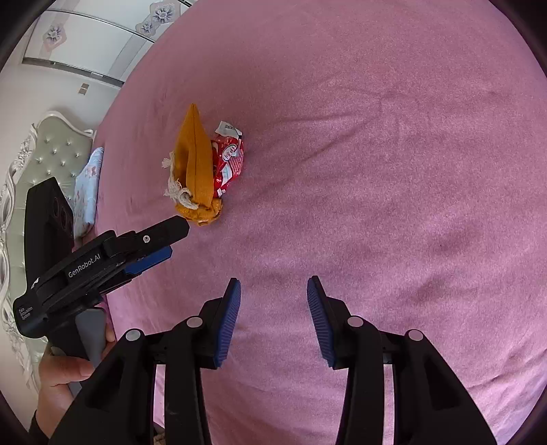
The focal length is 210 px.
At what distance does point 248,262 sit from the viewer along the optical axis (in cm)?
23.9

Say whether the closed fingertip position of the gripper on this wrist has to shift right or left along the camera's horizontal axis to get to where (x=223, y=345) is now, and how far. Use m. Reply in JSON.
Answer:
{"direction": "left", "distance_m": 0.022}

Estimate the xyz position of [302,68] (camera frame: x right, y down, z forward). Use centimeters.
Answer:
(3.8, -20.3, 20.5)

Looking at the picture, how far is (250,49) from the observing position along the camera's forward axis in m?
0.26

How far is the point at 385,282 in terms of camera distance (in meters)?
0.16

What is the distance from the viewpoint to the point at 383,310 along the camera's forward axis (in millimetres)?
157

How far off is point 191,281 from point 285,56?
35.9 centimetres

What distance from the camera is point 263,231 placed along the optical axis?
0.23 meters

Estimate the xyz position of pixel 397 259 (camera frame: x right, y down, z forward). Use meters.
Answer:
(0.105, 0.025, 0.154)

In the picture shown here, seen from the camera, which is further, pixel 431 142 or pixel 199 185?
pixel 199 185

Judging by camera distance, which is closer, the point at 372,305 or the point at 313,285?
the point at 313,285

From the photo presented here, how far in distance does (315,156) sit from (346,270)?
114 mm

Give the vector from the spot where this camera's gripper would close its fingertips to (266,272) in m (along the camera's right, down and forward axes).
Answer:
(-0.008, 0.010, 0.096)

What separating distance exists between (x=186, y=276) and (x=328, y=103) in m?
0.31

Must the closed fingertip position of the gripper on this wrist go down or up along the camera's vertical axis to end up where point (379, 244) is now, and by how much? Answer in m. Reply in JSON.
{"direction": "up", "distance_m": 0.024}

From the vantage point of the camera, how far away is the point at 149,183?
1.296 ft

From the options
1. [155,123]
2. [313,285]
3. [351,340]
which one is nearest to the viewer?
[351,340]

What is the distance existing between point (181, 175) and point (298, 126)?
0.464 feet

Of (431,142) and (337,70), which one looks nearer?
(431,142)

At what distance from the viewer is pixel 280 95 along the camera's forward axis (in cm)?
22.1

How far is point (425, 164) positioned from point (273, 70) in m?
0.23

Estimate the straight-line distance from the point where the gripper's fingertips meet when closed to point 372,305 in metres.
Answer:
0.10

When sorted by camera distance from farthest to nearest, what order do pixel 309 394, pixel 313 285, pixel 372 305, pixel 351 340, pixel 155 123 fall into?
pixel 155 123, pixel 309 394, pixel 372 305, pixel 313 285, pixel 351 340

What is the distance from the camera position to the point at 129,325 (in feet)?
1.69

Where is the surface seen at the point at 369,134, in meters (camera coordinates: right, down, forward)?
(0.091, -0.089, 0.167)

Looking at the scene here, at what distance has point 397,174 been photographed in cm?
15.4

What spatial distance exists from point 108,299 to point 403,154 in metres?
1.02
